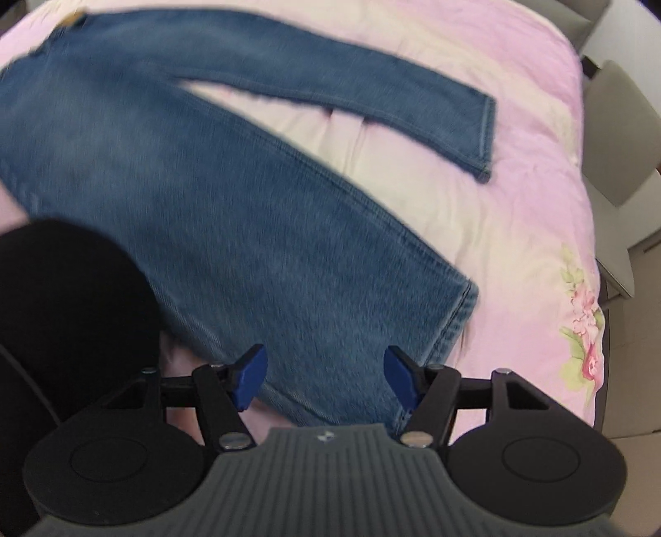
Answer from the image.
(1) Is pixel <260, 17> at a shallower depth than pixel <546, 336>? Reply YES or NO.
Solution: NO
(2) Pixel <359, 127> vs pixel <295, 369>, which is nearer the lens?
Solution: pixel <295, 369>
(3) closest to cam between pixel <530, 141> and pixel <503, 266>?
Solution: pixel <503, 266>
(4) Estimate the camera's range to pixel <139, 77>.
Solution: 27.0 centimeters
